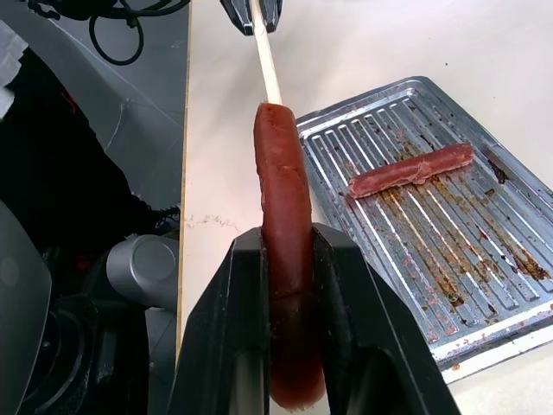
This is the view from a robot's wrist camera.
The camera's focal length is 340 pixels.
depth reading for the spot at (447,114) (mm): 277
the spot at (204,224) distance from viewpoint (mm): 307
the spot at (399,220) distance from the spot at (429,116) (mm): 103
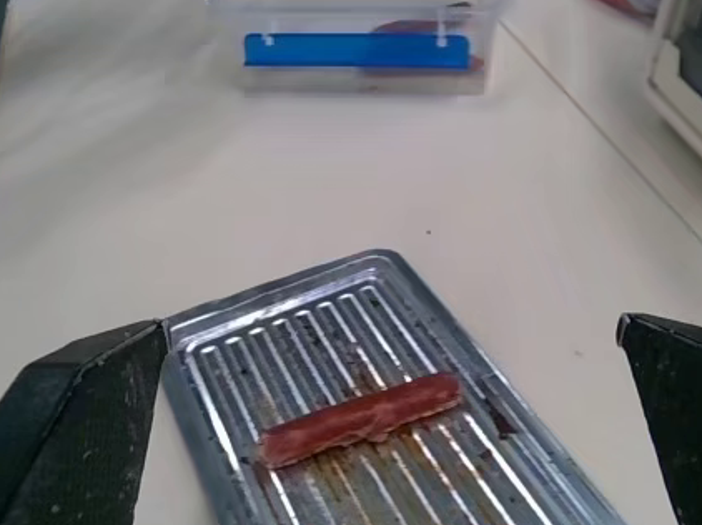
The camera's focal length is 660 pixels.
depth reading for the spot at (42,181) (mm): 442
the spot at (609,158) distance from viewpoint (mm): 422
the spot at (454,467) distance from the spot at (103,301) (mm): 211
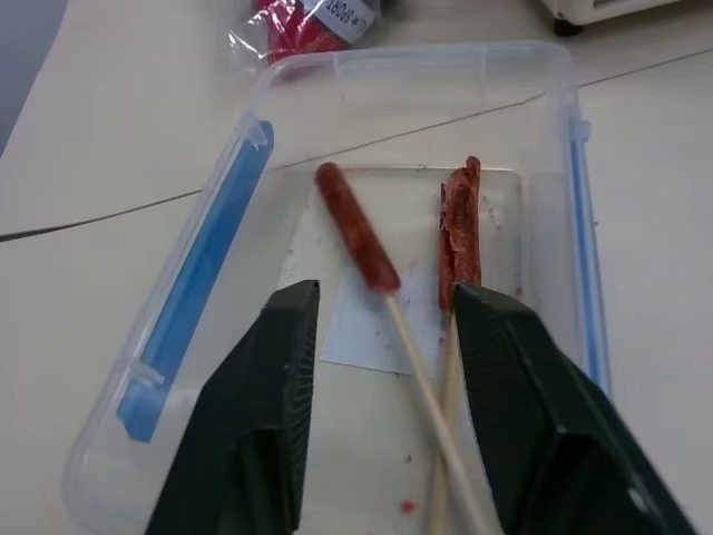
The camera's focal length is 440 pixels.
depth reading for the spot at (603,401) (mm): 63
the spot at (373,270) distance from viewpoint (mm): 205
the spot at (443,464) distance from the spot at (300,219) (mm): 147
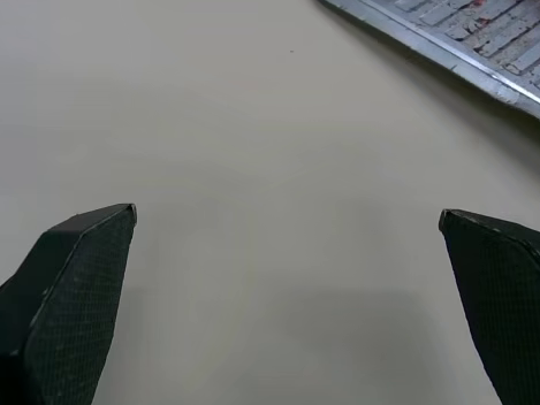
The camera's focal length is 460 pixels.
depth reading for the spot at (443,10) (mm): 182
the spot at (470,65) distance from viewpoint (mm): 161
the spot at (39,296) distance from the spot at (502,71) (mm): 164
